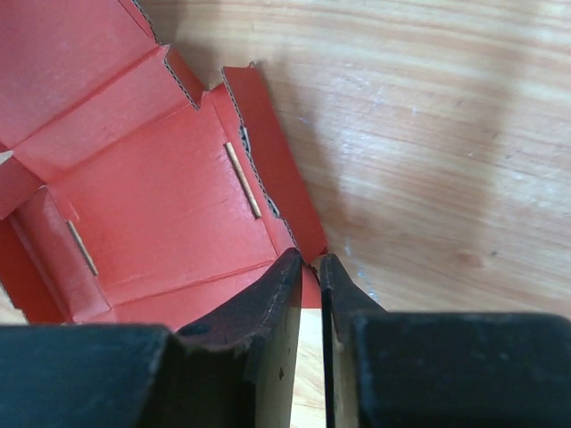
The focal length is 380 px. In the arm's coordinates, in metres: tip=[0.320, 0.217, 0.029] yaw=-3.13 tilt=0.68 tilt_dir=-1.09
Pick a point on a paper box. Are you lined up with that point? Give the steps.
Paper box: pixel (146, 201)
Where the gripper would land, going straight down: (311, 256)
Error right in the image ≈ -0.091 m
Error up in the image ≈ 0.013 m
Image right, in the arm's axes = (cos(yaw), sin(yaw)) = (cos(-3.13), sin(-3.13)) = (-1.000, -0.012)
Image up, in the arm's axes = (-sin(yaw), cos(yaw)) = (0.012, -1.000)
Move = error right · image right + error up · image up = -0.091 · (-1.000, -0.012) + 0.013 · (0.012, -1.000) = (0.091, -0.012) m
Goal = tip + move = (0.320, 0.217) + (0.091, -0.012) = (0.411, 0.205) m
Distance to move = √(0.091² + (-0.012)²) = 0.092 m
Lined up (within 0.02 m)? 0.092 ≥ 0.02, so no
